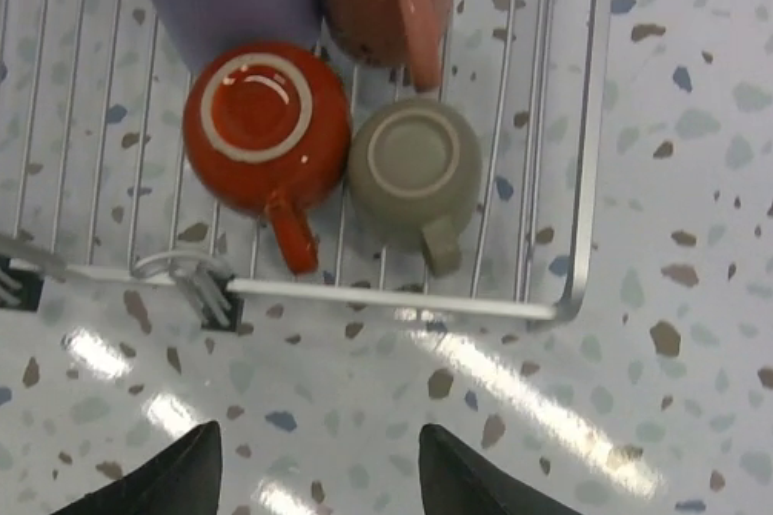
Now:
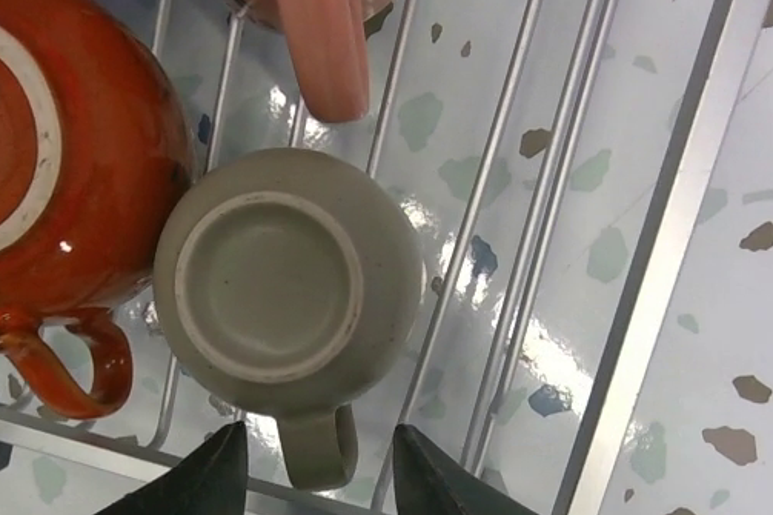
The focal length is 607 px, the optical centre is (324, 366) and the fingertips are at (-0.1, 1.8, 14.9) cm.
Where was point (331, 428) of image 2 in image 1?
[448, 228]
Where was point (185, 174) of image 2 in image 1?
[351, 132]
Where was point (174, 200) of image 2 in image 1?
[348, 143]
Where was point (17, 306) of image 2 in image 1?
[278, 190]
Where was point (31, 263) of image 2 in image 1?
[289, 165]
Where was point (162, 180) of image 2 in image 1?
[344, 131]
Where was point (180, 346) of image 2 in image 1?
[367, 191]
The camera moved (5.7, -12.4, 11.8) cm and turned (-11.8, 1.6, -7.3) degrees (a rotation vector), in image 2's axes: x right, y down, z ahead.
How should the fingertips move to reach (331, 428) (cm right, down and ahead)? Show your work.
In image 1: (448, 228)
Lens distortion: small
With the camera's turn undone = (448, 228) rotated by (11.8, -1.6, 7.3) degrees = (464, 107)
Shift in y = 107 − 428 = -321 px
Pixels from centre = 107 − 366 = -259 px
Depth = (focal length × move down − pixels from centre × move ahead) / shift = (607 × (-12.4) − (-259) × 11.8) / (-321) = (-7526.8 − (-3056.2)) / (-321) = -4470.6 / (-321) = 13.9 cm
Right of the camera = (x − centre x) × depth / focal length = (331 − 324) × 13.9 / 607 = 0.2 cm
Down from the camera = (y − centre y) × depth / focal length = (428 − 366) × 13.9 / 607 = 1.4 cm
From the fingertips = (right, down, depth) − fingertips = (0.2, 1.4, 13.9) − (-0.1, 1.8, 14.9) = (0.3, -0.4, -1.0) cm
Between the fingers? maybe
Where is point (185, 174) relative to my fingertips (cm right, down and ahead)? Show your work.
In image 1: (351, 132)
Lens distortion: small
With the camera's turn undone = (351, 132) rotated by (11.8, -1.6, 7.3) degrees = (377, -20)
Shift in y = -20 − 174 = -194 px
Pixels from centre = -20 − 366 = -386 px
Depth = (focal length × move down − pixels from centre × move ahead) / shift = (607 × (-12.4) − (-386) × 11.8) / (-194) = (-7526.8 − (-4554.8)) / (-194) = -2972 / (-194) = 15.3 cm
Right of the camera = (x − centre x) × depth / focal length = (185 − 324) × 15.3 / 607 = -3.5 cm
Down from the camera = (y − centre y) × depth / focal length = (174 − 366) × 15.3 / 607 = -4.8 cm
From the fingertips = (right, down, depth) − fingertips = (-3.5, -4.8, 15.3) − (-0.1, 1.8, 14.9) = (-3.4, -6.6, 0.4) cm
Between the fingers? no
